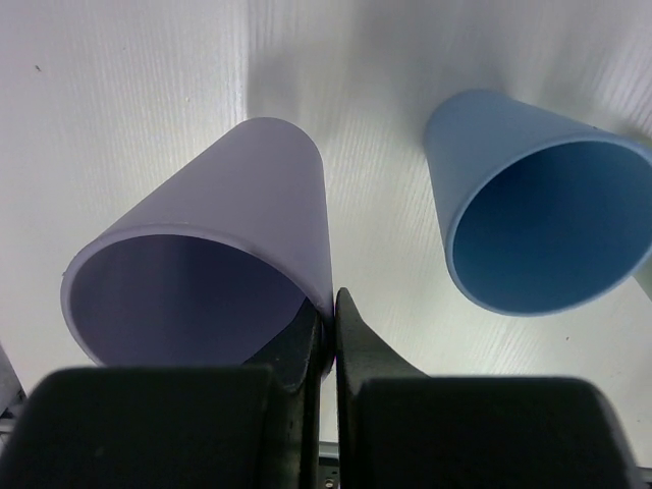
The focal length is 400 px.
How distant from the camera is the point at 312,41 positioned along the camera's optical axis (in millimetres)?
235

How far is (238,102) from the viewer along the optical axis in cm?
25.6

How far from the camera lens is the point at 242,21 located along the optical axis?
0.230 m

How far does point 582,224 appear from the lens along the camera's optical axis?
19.6 cm

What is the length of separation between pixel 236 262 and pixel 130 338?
6.2 cm

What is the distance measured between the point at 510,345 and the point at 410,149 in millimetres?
227

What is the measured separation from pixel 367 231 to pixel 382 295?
6.8 cm

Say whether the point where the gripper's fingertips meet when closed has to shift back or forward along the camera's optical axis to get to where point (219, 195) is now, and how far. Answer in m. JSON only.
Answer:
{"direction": "back", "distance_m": 0.023}

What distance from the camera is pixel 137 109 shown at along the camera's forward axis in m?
0.259

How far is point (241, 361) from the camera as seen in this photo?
0.162 m

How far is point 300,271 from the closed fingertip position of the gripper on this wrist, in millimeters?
36

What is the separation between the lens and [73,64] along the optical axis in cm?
24.4

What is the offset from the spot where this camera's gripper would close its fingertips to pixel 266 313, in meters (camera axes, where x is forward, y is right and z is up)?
(0.030, -0.028, -0.011)

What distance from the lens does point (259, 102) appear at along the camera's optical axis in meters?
0.256

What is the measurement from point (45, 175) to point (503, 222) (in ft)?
1.035

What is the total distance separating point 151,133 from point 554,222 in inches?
10.07

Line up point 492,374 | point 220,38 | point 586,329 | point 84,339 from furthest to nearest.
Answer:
point 492,374
point 586,329
point 220,38
point 84,339

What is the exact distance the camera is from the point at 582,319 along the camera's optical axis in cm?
35.9

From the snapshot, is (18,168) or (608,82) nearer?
(608,82)

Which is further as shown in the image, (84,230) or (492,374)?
(492,374)

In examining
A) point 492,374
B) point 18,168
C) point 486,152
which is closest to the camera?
point 486,152

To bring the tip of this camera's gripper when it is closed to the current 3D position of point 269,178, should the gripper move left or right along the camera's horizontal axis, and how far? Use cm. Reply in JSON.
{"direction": "left", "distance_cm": 2.2}

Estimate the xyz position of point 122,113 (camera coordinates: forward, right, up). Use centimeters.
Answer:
(26.0, -13.8, 8.7)

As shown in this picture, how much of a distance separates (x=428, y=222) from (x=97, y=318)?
0.232 m

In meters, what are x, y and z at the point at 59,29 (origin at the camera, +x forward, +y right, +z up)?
(0.233, -0.161, 0.128)

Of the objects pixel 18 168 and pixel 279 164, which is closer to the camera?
pixel 279 164

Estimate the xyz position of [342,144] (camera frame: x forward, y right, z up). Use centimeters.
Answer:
(27.1, 0.7, 6.9)
